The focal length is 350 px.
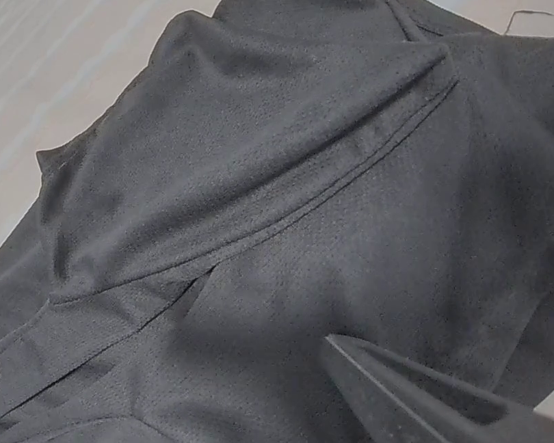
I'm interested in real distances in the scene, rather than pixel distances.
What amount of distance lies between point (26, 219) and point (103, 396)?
0.444 ft

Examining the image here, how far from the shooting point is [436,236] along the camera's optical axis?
0.11 metres

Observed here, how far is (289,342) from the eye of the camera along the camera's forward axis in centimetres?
11.3

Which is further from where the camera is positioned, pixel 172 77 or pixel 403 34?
pixel 172 77

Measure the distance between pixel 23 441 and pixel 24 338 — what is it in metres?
0.06

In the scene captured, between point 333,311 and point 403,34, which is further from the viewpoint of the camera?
point 403,34

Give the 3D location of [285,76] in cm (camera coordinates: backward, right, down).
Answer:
(-13.7, 0.6, -5.7)

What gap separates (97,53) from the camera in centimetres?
21.9

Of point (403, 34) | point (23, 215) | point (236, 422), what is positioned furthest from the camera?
point (23, 215)

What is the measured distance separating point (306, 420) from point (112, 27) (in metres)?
0.27

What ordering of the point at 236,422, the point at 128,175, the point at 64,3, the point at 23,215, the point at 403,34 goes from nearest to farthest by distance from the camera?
the point at 236,422
the point at 403,34
the point at 128,175
the point at 23,215
the point at 64,3

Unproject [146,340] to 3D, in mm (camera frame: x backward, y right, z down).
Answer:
(-135, -50, 49)

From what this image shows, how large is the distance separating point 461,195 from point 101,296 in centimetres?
14.5

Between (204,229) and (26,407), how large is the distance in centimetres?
14.3

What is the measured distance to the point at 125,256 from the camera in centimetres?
13.9

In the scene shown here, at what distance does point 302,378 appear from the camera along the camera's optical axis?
0.11m

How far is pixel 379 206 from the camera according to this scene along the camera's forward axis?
11.5 centimetres

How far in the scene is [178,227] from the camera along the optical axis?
0.13m

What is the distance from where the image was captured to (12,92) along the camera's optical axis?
264 millimetres

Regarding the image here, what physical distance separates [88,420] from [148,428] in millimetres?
35

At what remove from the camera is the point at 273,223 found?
12.6 centimetres

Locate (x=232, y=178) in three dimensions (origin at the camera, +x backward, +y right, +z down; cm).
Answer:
(-12.2, -1.5, -1.5)

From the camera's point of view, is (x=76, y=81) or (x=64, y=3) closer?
(x=76, y=81)
